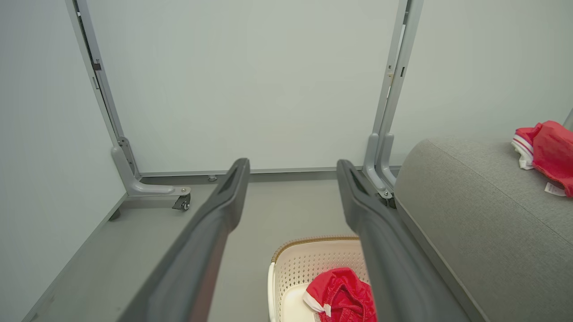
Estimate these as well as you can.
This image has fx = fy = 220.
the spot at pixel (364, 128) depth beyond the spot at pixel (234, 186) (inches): 31.1
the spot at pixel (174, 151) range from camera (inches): 32.9
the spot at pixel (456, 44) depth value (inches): 29.9
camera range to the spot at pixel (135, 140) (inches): 31.3
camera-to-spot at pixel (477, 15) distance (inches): 28.3
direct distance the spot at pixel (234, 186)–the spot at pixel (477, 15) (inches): 41.4
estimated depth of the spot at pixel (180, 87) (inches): 28.7
